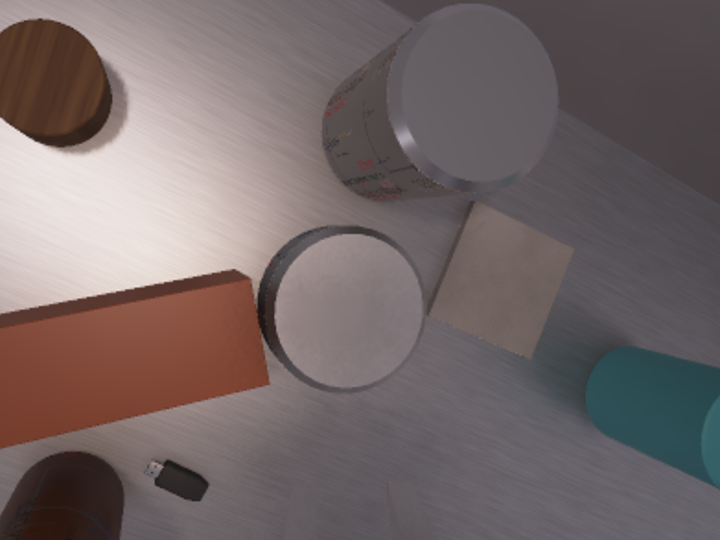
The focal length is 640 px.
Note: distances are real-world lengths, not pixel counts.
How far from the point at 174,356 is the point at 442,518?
0.663 ft

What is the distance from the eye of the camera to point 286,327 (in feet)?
1.01

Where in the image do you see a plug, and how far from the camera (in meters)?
(177, 480), 0.324 meters

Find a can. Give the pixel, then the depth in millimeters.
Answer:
[341,308], 316 millimeters

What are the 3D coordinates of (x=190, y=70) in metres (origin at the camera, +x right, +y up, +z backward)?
(-0.087, 0.102, -0.320)

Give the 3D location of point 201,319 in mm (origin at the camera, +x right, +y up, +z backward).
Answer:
(-68, -21, -269)

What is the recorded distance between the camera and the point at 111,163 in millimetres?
311

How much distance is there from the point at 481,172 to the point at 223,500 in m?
0.22

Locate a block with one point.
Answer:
(102, 360)

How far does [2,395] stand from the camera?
0.25 m

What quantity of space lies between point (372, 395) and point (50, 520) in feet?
0.58

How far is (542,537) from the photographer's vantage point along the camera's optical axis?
40.2cm

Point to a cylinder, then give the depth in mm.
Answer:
(46, 82), 263 mm

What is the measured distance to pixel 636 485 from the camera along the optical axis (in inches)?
16.57

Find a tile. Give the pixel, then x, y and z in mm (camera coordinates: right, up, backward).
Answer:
(499, 281), at (80, -6, -375)

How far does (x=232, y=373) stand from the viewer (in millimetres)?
275

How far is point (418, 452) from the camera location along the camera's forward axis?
1.224ft

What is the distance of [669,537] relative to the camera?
1.415 feet

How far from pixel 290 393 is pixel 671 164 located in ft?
3.16
